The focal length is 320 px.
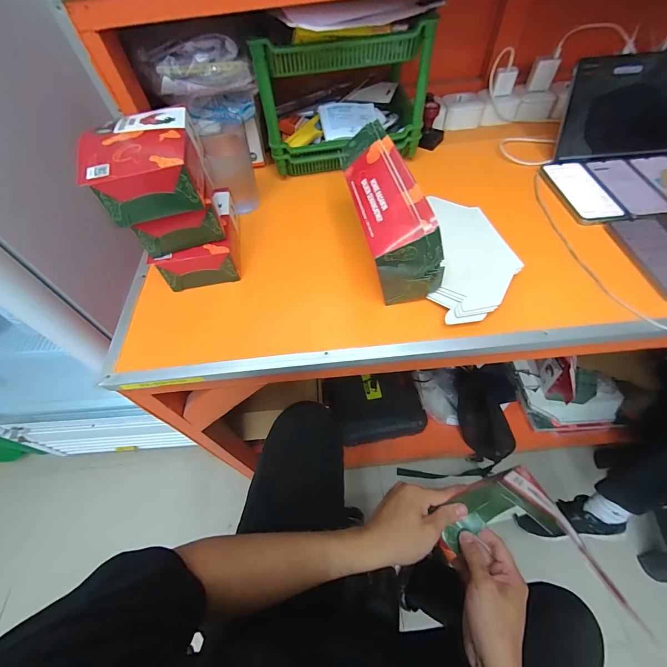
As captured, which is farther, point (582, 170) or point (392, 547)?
point (582, 170)

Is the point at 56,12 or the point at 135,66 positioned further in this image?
the point at 135,66

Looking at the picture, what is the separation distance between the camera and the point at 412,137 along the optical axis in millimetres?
618

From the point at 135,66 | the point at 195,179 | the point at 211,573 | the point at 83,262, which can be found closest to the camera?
the point at 211,573

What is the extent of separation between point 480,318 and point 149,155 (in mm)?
455

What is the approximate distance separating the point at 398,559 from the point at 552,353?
0.320 m

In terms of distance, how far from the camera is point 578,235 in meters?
0.533

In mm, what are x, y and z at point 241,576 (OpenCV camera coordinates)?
(-100, 263, 349)

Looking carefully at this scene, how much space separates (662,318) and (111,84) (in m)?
0.839

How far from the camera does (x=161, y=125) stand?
1.358 ft

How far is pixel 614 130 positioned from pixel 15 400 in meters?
1.678

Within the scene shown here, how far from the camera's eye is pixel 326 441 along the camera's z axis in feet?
2.054

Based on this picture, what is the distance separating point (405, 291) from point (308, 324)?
18.0 centimetres

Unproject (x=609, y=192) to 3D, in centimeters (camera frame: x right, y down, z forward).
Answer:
(48.6, -25.0, 57.1)

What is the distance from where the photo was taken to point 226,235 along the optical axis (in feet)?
1.579

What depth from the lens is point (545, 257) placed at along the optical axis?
0.516 metres

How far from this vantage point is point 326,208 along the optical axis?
61.2cm

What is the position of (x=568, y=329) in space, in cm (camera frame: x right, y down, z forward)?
(30.5, -0.5, 42.1)

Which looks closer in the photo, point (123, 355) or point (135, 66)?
point (123, 355)

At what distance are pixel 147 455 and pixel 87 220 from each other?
2.788ft

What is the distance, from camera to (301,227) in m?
0.587

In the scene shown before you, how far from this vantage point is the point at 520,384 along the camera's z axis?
1.039 metres

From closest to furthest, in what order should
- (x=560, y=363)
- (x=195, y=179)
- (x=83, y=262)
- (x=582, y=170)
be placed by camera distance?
(x=195, y=179), (x=582, y=170), (x=83, y=262), (x=560, y=363)
